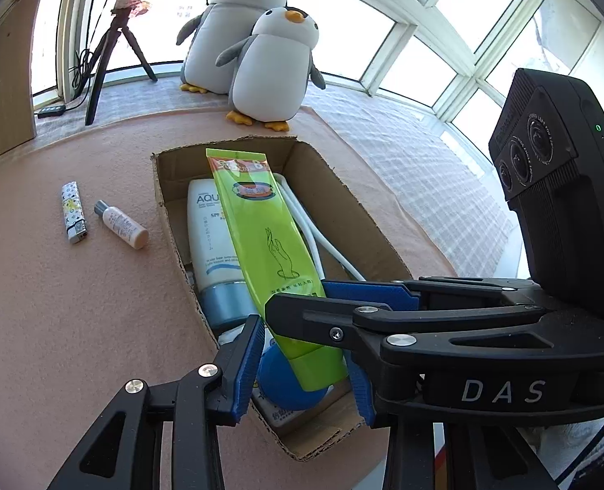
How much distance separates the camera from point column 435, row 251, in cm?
Approximately 37.2 centimeters.
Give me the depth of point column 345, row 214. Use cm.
Around 26.0 centimeters.
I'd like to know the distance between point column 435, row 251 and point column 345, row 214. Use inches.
That's roughly 8.2 inches.
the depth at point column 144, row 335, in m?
The camera is 0.164 meters from point column 144, row 335.
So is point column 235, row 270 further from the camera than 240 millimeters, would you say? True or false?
False.
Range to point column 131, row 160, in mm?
I'd estimate 252 millimeters.
